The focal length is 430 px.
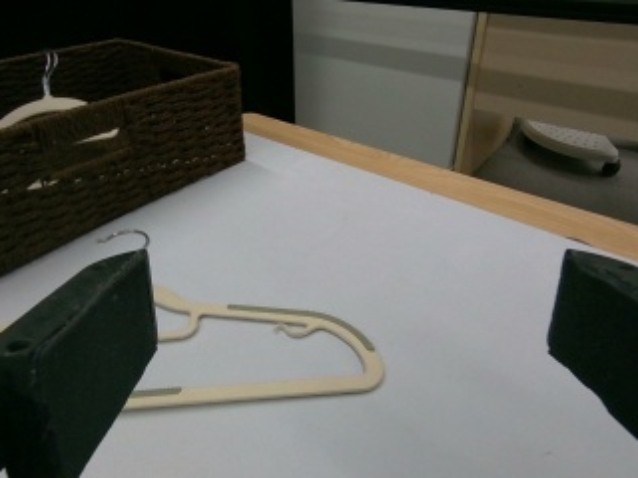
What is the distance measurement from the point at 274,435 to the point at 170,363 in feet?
0.311

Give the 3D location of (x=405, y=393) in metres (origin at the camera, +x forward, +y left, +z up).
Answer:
(0.279, -0.056, -0.099)

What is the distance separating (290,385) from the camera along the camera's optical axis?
28.3 cm

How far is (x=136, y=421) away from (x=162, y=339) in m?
0.065

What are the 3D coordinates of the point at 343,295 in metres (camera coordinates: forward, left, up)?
(0.353, -0.020, -0.046)

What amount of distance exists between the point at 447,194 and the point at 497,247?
12.7cm

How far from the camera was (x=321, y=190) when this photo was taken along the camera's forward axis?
488 mm

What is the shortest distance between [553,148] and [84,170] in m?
1.778

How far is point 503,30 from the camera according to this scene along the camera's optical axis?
1.272 metres

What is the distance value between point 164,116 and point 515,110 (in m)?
1.246

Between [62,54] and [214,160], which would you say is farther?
[62,54]

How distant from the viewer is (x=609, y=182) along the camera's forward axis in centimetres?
162.4

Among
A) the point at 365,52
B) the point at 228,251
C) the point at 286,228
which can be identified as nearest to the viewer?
the point at 228,251

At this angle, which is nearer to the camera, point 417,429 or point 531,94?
point 417,429

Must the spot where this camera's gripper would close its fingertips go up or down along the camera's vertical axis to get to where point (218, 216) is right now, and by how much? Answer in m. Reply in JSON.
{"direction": "up", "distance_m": 0.031}

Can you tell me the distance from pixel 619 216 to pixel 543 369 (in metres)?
1.446

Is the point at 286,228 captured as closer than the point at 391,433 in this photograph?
No

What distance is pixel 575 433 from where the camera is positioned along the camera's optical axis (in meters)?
0.254

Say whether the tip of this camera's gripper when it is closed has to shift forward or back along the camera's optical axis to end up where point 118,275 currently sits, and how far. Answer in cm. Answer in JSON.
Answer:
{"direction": "back", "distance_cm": 3.4}

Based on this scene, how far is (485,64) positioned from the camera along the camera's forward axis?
135.0cm

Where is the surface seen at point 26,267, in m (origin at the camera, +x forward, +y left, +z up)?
(0.395, 0.271, -0.027)

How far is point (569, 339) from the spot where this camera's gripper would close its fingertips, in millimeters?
52

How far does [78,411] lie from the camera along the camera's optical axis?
0.066 m

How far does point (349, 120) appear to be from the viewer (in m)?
1.689

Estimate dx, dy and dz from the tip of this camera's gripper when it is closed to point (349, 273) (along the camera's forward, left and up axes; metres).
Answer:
(0.261, -0.019, -0.024)

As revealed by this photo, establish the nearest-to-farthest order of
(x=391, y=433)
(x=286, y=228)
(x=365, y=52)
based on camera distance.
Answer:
(x=391, y=433) → (x=286, y=228) → (x=365, y=52)

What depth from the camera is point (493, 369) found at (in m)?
0.292
